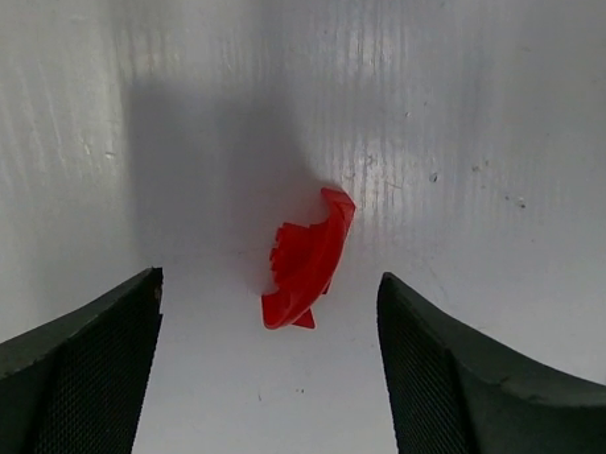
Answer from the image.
Give me the direct distance from point <120, 5> to the red curved lego near <308, 264>.
Approximately 10.1cm.

How far are point <74, 393> and point <156, 428> from each other?
Approximately 13.2cm.

How far away from the viewer does point <74, 393> sit?
Approximately 9.0cm.

Estimate, in the real 3D scene, the distance from point <501, 24> to point <61, 89>.
Approximately 14.5cm.

